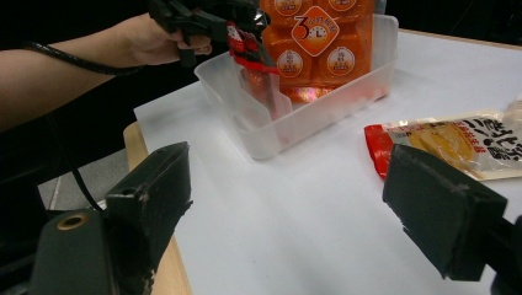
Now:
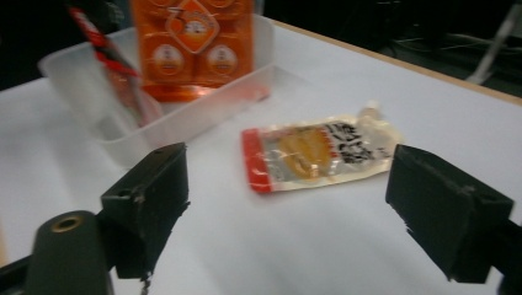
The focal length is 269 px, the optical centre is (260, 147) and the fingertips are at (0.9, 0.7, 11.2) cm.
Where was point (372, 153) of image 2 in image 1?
out of view
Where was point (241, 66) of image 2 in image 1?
[360, 67]
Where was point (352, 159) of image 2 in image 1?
[503, 155]
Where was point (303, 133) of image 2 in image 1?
[437, 128]
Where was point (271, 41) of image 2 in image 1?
[393, 39]
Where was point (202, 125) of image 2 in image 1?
[323, 122]
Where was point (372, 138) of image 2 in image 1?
out of view
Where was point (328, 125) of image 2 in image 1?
[467, 121]
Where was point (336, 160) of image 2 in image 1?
[483, 155]
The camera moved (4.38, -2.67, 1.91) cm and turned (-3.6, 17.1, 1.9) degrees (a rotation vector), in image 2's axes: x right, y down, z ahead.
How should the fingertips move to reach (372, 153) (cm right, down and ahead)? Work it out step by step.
Same point in image 1: out of view, so can't triangulate
Depth by eye ≈ 26.6 cm
Right of the camera = (x − centre x) × depth / focal length = (372 − 260) × 26.6 / 269 = 11.1 cm
Down from the camera = (y − centre y) × depth / focal length = (153 − 147) × 26.6 / 269 = 0.6 cm
From the fingertips = (right, down, depth) − fingertips = (11.1, 0.6, 26.6) − (0.9, 0.7, 11.2) = (10.2, -0.1, 15.4) cm
Is that point where the fingertips would close? no
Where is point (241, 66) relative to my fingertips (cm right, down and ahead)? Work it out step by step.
Same point in image 1: (360, 67)
Lens distortion: small
With the camera's turn undone = (360, 67) rotated by (3.6, -17.1, -1.9) degrees = (274, 52)
Disparity in x = 274 − 241 = 33 px
Pixels from centre = 274 − 260 = 14 px
Depth = (focal length × move right − pixels from centre × move ahead) / disparity = (269 × 4.38 − 14 × 1.91) / 33 = (1178.22 − 26.74) / 33 = 1151.48 / 33 = 34.9 cm
Right of the camera = (x − centre x) × depth / focal length = (241 − 260) × 34.9 / 269 = -2.5 cm
Down from the camera = (y − centre y) × depth / focal length = (66 − 147) × 34.9 / 269 = -10.5 cm
From the fingertips = (right, down, depth) − fingertips = (-2.5, -10.5, 34.9) − (0.9, 0.7, 11.2) = (-3.4, -11.2, 23.7) cm
Is that point where the fingertips would close? no
